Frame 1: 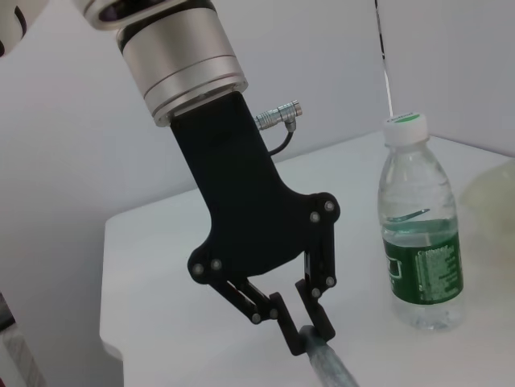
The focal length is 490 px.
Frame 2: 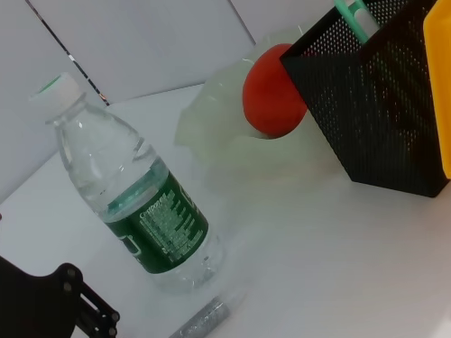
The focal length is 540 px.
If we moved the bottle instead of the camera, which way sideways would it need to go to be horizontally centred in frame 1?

Left

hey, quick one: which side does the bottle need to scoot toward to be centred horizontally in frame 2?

Right

